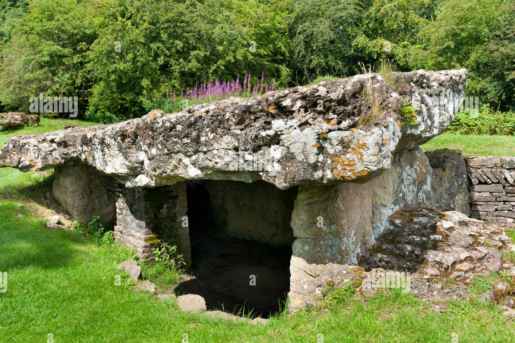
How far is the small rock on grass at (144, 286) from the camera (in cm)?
641.0
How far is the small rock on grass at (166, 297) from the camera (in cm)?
614.5
